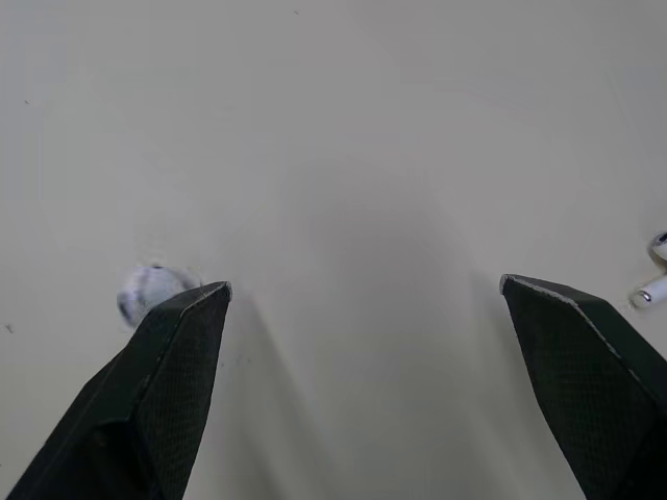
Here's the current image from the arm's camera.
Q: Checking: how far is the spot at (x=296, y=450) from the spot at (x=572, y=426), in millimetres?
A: approximately 76 millimetres
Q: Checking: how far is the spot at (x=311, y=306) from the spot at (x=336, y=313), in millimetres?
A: approximately 8 millimetres
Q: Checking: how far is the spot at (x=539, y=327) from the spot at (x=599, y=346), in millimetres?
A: approximately 20 millimetres
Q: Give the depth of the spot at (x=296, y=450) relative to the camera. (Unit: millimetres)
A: approximately 119 millimetres
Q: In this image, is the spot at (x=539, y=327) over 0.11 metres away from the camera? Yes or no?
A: no
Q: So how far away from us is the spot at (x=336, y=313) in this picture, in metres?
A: approximately 0.127 metres
